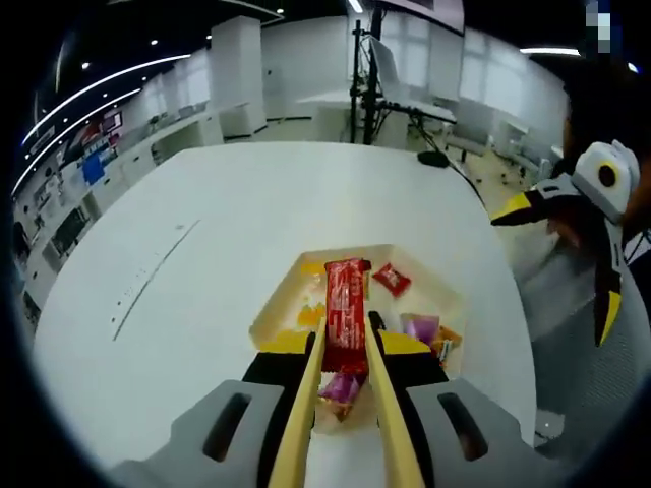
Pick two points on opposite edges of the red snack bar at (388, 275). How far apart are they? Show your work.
Actual size ≈ 4.0 cm
Opposite edges: (380, 268), (404, 290)
Apparent size = sqrt((404 - 380)^2 + (290 - 268)^2) = 33 px
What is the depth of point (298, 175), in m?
0.48
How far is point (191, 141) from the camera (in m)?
2.10
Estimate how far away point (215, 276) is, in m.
0.26
